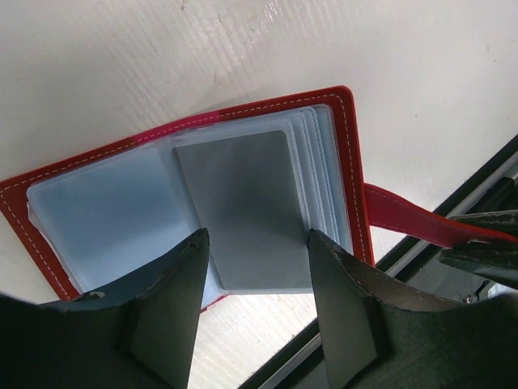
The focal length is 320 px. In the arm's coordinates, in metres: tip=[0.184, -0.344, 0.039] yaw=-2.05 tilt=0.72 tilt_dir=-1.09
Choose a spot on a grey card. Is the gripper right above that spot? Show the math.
Grey card: at (239, 178)
Going straight down, the gripper lands at: (254, 233)
Gap right in the image: about -0.006 m
Gap up in the image: about 0.027 m
Image right, in the arm's axes = (cos(yaw), sin(yaw)) = (cos(-2.05), sin(-2.05)) = (-0.461, -0.887)
Image up, in the arm's axes = (-sin(yaw), cos(yaw)) = (0.887, -0.461)
Move = gap right * image right + gap up * image up = -0.006 * (-0.461, -0.887) + 0.027 * (0.887, -0.461) = (0.027, -0.007) m
Target = tip + move = (0.184, -0.344) + (0.027, -0.007) = (0.211, -0.351) m
Distance to move = sqrt(0.027^2 + (-0.007)^2) = 0.028 m
Lined up (within 0.02 m)? 0.028 >= 0.02, so no
